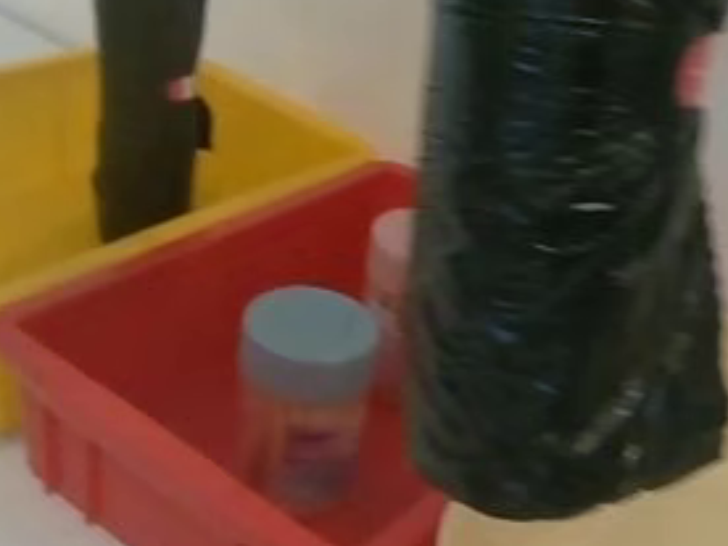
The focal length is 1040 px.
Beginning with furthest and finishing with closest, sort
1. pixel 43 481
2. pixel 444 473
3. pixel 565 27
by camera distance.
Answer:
pixel 43 481 → pixel 444 473 → pixel 565 27

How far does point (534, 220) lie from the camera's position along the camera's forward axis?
15.1 centimetres

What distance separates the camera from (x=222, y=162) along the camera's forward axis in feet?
2.012

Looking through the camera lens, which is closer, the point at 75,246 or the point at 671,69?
the point at 671,69

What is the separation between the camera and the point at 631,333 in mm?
155

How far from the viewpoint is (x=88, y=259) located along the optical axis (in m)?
0.429

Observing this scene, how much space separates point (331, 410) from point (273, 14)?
1.145ft

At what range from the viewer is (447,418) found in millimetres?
168

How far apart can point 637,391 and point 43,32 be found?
711mm

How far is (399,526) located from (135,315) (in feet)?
0.541

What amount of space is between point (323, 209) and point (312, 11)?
0.181 metres

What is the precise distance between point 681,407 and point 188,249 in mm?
313

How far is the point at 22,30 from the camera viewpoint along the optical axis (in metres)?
0.792

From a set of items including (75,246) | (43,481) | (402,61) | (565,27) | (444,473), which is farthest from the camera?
(402,61)

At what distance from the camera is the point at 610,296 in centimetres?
15.3

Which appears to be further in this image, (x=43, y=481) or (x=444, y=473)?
(x=43, y=481)

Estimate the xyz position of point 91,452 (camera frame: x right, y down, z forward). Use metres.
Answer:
(-0.095, 0.064, 0.374)

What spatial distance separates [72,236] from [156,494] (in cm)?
24.2

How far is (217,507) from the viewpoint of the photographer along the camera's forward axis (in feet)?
1.066

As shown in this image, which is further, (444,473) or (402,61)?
(402,61)

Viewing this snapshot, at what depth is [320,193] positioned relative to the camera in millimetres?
505

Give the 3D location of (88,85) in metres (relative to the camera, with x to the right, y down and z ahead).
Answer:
(-0.148, -0.100, 0.606)

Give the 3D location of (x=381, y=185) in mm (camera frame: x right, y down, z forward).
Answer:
(10, -42, 537)
